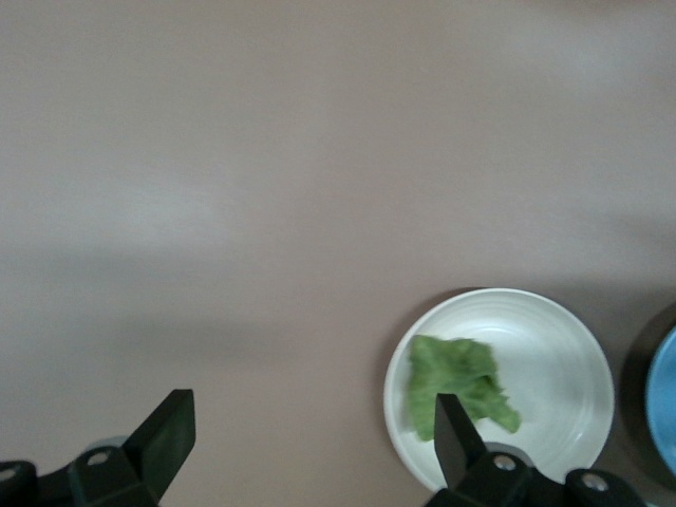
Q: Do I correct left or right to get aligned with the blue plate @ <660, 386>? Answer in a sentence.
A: Relative to the end effector, the blue plate @ <660, 386> falls on the right.
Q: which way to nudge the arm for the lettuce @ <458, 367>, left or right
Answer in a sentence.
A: To center on the lettuce @ <458, 367>, the arm must translate right.
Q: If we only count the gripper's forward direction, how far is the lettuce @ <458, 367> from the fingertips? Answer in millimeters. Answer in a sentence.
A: The remaining forward travel before the fingers are even with the lettuce @ <458, 367> is 188 mm.
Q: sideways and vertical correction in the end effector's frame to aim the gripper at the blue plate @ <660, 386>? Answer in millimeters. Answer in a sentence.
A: To center the blue plate @ <660, 386> on the tool axis, the gripper moves 287 mm right and 65 mm down.
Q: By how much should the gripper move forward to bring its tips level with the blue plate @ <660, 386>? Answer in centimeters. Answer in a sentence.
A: Moving straight along its axis, the tool tip reaches the level of the blue plate @ <660, 386> after 18.3 cm.
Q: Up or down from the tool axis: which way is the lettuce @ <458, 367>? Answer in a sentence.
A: To aim directly at the lettuce @ <458, 367>, the end effector must shift, in its own frame, down.
